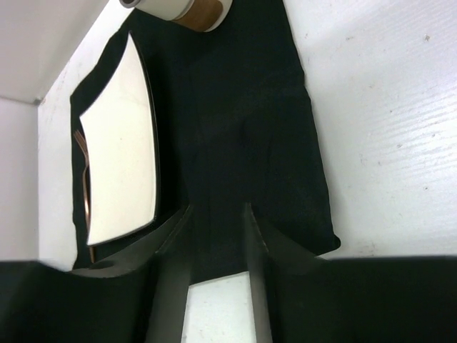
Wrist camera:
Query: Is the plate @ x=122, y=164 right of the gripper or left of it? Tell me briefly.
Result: Pretty sure it's left.
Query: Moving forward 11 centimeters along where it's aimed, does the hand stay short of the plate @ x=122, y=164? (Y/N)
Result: Y
